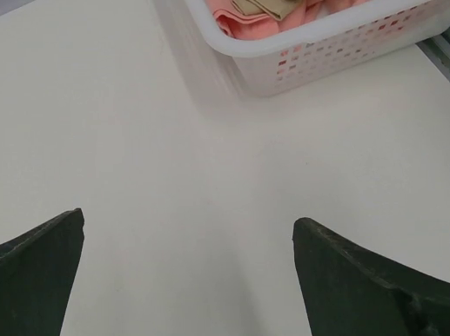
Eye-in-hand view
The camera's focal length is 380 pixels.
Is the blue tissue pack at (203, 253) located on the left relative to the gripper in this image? I don't see a blue tissue pack.
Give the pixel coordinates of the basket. (345, 50)
